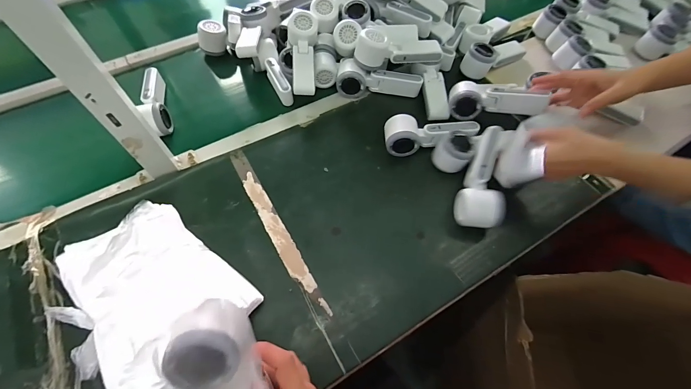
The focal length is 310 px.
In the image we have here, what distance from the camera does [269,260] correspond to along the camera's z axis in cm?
46.2

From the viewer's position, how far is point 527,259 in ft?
3.348

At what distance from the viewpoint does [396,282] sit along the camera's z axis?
459 millimetres

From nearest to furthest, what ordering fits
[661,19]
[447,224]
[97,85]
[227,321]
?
[227,321] → [97,85] → [447,224] → [661,19]

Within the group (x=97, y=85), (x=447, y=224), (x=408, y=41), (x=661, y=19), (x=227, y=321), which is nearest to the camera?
(x=227, y=321)

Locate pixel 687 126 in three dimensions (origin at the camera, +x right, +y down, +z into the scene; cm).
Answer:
(68.7, -13.6, 62.7)

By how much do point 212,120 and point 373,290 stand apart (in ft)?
1.624

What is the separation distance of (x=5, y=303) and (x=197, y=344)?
0.397 metres

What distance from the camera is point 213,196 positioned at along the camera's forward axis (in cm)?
51.4

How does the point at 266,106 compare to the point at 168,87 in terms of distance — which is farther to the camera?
the point at 266,106

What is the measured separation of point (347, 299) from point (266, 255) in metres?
0.136

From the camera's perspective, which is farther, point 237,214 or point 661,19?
point 661,19

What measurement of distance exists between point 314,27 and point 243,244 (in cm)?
42.7

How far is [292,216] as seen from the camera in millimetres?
503

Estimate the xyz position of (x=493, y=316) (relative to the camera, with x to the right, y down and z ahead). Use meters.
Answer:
(0.317, 0.261, 0.666)

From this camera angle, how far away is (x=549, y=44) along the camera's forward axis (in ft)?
2.304

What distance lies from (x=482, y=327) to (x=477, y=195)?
394mm

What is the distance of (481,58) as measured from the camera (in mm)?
630

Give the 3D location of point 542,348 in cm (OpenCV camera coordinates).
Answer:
(54.9, 43.0, 87.1)

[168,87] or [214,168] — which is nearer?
[214,168]

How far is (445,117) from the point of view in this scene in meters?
0.594

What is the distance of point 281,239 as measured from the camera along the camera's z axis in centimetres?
48.2

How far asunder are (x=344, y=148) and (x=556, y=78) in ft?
1.257
